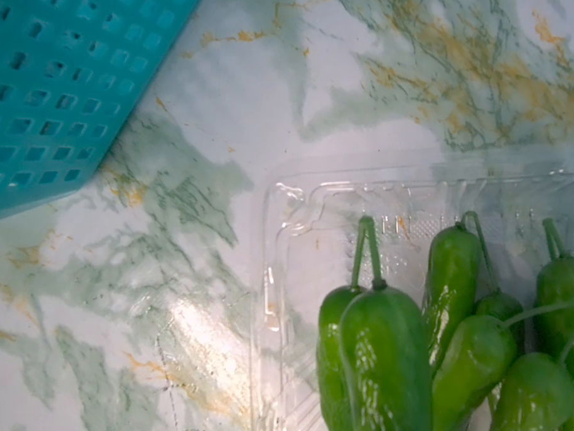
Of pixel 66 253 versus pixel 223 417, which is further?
pixel 66 253

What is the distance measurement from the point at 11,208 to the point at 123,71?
6.5cm

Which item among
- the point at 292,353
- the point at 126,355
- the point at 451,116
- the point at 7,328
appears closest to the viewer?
the point at 451,116

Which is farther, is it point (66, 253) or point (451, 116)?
point (66, 253)

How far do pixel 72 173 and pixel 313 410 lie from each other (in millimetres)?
142

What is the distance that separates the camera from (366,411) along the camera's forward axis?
9.0cm

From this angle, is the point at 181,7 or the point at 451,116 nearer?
the point at 451,116

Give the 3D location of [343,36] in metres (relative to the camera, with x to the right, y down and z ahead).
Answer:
(0.027, -0.074, 0.189)

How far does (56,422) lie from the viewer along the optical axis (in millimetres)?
231

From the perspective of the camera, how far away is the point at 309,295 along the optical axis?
0.629 feet

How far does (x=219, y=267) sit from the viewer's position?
0.206 m

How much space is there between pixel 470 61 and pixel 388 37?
0.037 meters

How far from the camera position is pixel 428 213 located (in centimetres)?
17.6

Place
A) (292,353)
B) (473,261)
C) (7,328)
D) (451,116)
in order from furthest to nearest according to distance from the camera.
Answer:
(7,328) > (292,353) > (451,116) > (473,261)

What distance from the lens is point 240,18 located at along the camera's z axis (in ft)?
0.668

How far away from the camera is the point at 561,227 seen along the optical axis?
15.8cm

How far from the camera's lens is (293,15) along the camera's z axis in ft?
0.643

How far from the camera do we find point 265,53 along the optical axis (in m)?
0.200

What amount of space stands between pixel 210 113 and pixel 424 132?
0.098 m

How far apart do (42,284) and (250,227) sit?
0.109 meters

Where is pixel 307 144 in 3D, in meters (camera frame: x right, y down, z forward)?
(0.011, -0.030, 0.193)

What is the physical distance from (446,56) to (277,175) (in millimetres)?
88

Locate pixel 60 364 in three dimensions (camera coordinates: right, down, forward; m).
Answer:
(-0.105, 0.067, 0.230)
